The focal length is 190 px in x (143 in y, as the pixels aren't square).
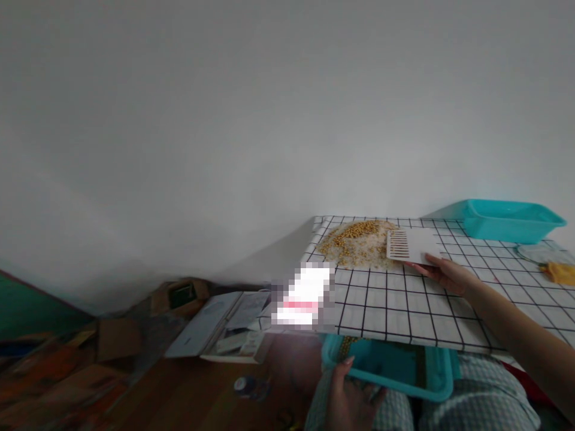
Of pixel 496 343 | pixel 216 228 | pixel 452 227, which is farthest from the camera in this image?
pixel 216 228

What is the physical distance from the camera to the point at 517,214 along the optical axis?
36.7cm

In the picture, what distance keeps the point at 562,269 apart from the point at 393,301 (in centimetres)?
38.1

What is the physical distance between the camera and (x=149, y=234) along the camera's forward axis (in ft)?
4.158

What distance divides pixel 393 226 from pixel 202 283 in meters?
1.252

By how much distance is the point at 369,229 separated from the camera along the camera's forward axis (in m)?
0.501

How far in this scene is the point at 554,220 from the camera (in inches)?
11.26

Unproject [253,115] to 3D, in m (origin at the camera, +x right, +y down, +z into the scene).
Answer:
(-0.105, -0.449, 0.717)

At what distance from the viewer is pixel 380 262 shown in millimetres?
395

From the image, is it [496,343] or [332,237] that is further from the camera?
[332,237]

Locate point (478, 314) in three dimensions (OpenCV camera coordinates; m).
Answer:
(0.303, 0.219, 0.228)

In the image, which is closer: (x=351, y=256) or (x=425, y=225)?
(x=351, y=256)

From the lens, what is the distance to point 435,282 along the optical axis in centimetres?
30.6

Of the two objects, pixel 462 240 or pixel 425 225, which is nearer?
pixel 462 240

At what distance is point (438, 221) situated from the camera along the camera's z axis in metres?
0.500

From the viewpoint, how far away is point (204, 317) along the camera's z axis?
115.2 cm

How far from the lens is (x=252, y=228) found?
0.897m

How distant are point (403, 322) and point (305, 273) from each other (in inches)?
8.34

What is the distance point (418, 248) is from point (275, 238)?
599 millimetres

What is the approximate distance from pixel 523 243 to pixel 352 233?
1.502ft

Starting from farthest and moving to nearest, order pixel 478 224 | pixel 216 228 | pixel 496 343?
pixel 216 228, pixel 478 224, pixel 496 343

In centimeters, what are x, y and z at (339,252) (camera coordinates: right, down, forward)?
(12.5, 12.4, 45.8)

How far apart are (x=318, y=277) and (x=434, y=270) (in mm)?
245
